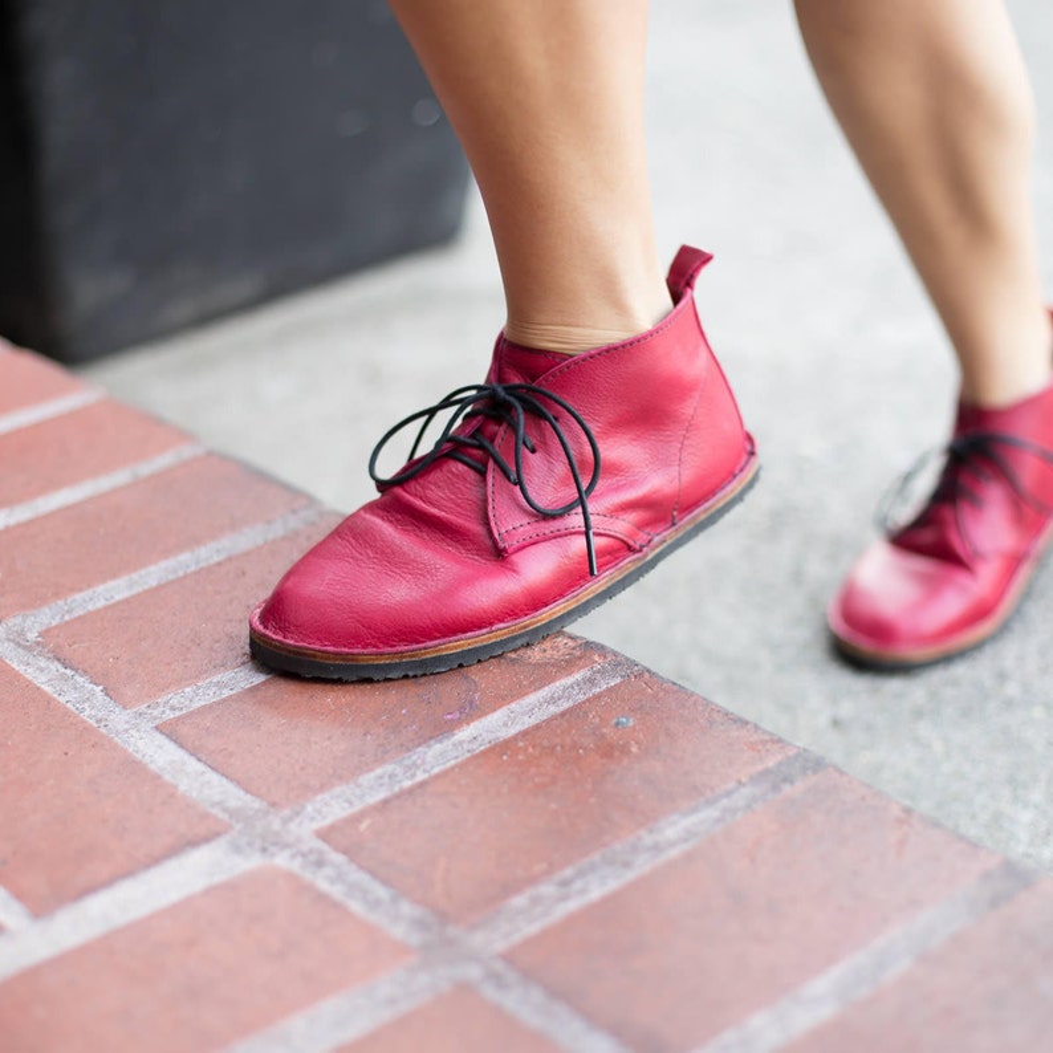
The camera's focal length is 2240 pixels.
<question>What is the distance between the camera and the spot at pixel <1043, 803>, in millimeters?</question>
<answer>It's about 1185 mm away.</answer>
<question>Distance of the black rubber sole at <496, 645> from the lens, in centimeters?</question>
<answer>Its depth is about 99.3 cm.</answer>
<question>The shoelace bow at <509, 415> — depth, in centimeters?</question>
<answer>Roughly 101.3 cm.</answer>
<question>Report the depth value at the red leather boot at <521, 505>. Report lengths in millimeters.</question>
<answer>Its depth is about 1003 mm.</answer>
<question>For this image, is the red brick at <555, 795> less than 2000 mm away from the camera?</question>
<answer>yes</answer>
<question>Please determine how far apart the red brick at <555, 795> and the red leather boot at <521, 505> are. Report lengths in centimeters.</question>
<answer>Roughly 14.9 cm.</answer>
